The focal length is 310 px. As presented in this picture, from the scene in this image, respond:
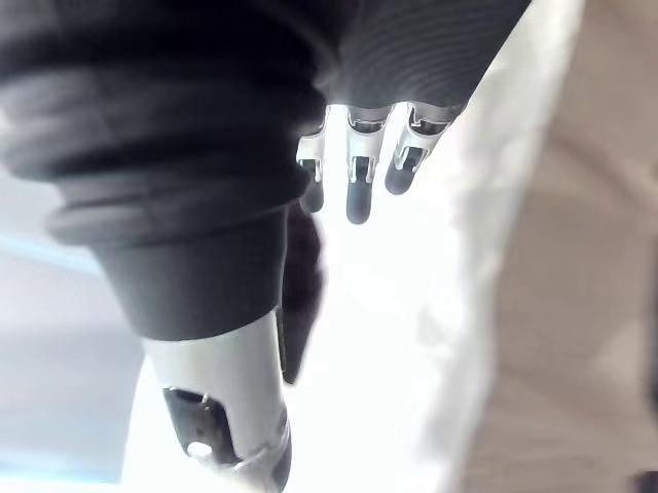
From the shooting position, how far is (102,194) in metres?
0.046

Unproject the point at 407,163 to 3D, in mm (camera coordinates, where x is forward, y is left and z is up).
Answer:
(131, -37, 40)

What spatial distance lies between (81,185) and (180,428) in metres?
0.047

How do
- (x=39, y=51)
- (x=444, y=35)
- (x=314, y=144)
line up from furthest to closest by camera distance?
(x=314, y=144) > (x=444, y=35) > (x=39, y=51)

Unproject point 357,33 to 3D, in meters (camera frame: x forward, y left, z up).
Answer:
(0.059, -0.007, 0.043)

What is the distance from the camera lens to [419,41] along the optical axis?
64mm

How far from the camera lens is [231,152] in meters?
0.046

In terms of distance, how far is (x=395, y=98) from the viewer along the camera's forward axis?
3.31 inches

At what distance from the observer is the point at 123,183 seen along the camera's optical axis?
4.4cm

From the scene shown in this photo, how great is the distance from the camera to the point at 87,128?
1.62 inches

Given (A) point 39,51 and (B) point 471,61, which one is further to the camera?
(B) point 471,61

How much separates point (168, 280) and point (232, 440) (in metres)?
0.037

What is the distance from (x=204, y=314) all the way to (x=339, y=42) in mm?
54

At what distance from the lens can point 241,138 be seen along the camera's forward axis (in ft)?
0.151

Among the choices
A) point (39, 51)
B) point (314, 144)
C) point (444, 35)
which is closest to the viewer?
point (39, 51)

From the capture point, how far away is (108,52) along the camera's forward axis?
1.47 inches

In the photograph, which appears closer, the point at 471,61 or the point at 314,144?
the point at 471,61

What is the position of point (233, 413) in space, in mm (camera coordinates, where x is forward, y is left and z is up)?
(61, 17, -31)

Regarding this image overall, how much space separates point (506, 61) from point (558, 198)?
80mm

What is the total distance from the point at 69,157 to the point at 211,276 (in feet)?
0.083

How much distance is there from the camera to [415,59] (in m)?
0.069

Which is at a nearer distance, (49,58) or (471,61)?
(49,58)
